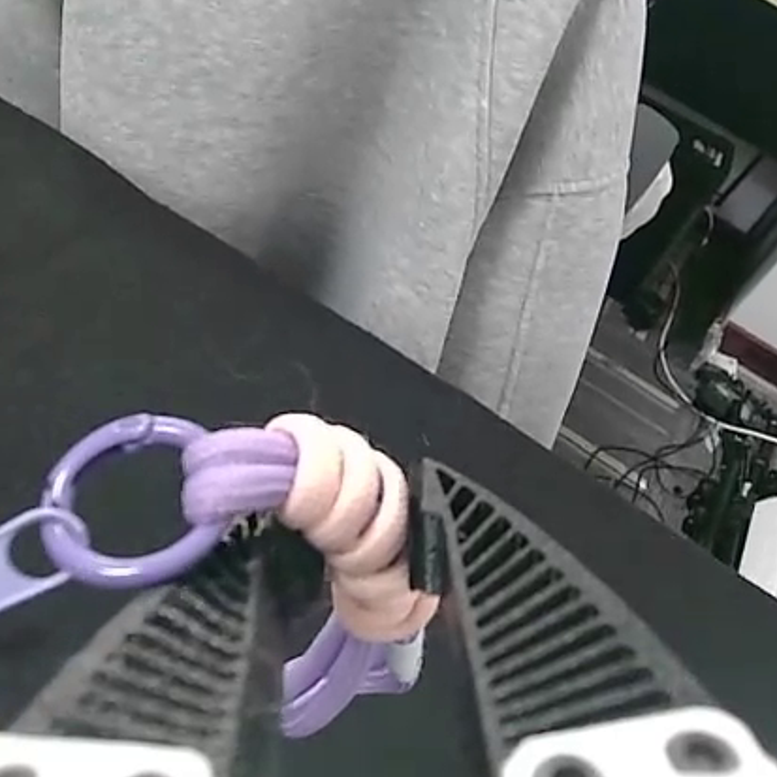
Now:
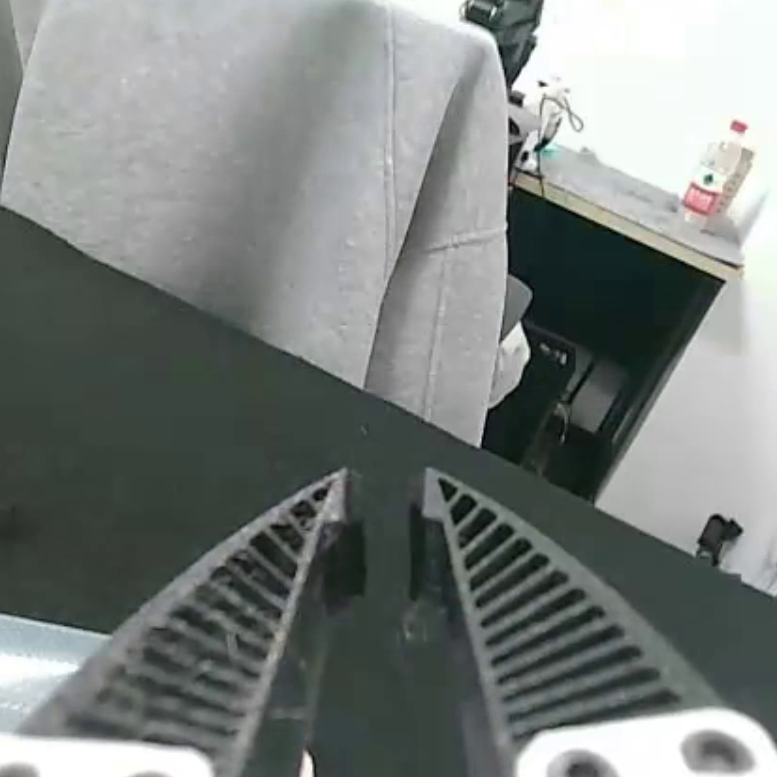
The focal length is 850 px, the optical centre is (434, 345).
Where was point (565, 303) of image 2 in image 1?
[733, 86]
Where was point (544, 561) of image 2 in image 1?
on the gripper
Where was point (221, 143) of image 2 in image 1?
[287, 66]
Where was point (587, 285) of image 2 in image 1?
[760, 74]
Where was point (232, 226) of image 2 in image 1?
[304, 158]
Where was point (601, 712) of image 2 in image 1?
on the gripper
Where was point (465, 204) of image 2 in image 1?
[576, 150]
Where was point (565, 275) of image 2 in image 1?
[734, 62]
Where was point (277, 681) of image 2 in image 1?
on the gripper
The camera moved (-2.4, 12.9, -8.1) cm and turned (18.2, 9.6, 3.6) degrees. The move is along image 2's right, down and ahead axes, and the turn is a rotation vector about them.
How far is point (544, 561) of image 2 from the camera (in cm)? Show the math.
In image 1: it moves with the camera, so can't triangulate
Estimated depth ≈ 10.8 cm
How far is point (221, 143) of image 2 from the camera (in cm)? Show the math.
In image 1: (287, 66)
Lens distortion: small
With the camera's turn undone = (287, 66) rotated by (-18.2, -9.6, -3.6) degrees = (136, 354)
Parallax in y = 354 - 143 = 211 px
Pixels from centre = 354 - 345 = 9 px
Depth = (focal length * move down - pixels from centre * move ahead) / parallax = (850 * 12.9 - 9 * (-8.1)) / 211 = (10965 - (-72.9)) / 211 = 11037.9 / 211 = 52.3 cm
